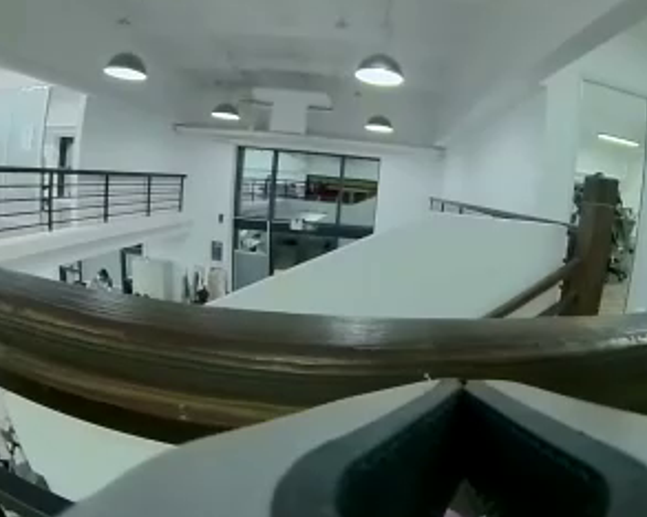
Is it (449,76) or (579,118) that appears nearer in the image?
(579,118)

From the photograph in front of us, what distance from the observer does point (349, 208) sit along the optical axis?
25.904 feet

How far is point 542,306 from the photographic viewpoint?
5.046ft

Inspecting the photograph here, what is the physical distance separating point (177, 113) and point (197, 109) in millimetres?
453

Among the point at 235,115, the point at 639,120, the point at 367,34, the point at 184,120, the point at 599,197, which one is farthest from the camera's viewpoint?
the point at 184,120

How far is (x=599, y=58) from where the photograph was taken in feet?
6.311

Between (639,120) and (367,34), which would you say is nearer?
(639,120)

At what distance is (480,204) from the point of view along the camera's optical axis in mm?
4074

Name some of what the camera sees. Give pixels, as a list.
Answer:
- handrail [297, 350]

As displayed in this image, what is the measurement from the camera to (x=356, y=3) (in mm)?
3668

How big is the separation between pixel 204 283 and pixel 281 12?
5.944 metres

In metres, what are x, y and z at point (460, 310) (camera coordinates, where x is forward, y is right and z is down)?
(1.606, 0.678, 0.281)

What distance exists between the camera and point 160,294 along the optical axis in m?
8.500

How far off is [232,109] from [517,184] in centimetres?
532.8

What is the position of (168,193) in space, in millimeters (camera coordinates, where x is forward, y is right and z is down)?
(7704, -3508, -1362)

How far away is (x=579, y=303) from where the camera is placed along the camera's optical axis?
1409 millimetres

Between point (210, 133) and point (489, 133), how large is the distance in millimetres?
6131

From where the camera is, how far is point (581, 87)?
2.103 meters
